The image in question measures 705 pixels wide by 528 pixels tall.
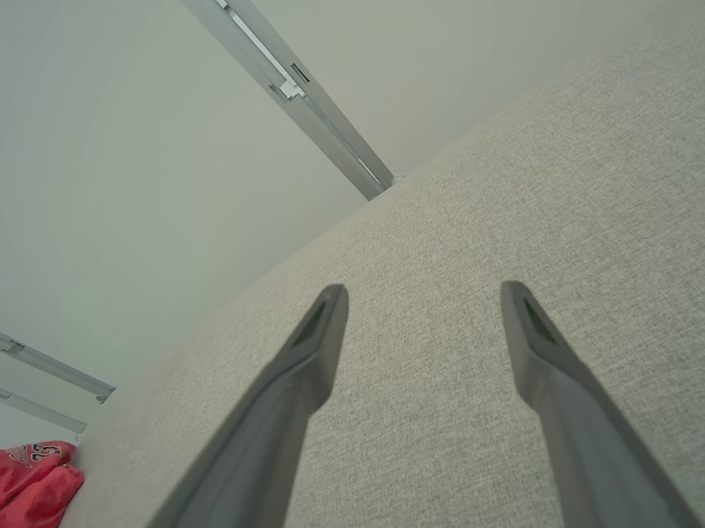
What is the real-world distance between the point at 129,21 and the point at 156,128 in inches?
6.47

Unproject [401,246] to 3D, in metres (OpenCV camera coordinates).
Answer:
(0.040, -0.014, 0.312)

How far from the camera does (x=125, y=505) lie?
0.362m

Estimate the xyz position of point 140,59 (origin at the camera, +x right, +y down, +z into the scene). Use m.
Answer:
(-0.333, -0.324, 0.651)

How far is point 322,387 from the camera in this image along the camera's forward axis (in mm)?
87

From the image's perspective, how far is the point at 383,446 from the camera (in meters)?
0.203

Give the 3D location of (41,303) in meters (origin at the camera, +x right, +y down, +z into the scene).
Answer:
(-0.722, 0.093, 0.992)

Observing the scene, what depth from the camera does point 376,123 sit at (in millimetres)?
694

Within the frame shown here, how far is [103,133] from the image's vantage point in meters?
0.732

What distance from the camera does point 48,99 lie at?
70.0 cm

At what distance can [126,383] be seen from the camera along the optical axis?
618 millimetres

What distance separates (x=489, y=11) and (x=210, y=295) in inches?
31.88

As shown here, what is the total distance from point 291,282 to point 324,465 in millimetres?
225

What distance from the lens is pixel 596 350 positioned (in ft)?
0.512

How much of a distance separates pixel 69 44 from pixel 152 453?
2.075 ft

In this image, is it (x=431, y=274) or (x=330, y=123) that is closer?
(x=431, y=274)

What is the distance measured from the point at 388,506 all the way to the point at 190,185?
0.731 m

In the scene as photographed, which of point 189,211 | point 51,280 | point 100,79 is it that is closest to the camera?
point 100,79

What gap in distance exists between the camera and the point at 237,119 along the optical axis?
2.296 feet

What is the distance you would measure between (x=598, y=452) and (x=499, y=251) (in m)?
0.186

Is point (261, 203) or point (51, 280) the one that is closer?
point (261, 203)

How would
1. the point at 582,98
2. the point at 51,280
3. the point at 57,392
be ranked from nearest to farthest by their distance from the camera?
the point at 582,98
the point at 51,280
the point at 57,392
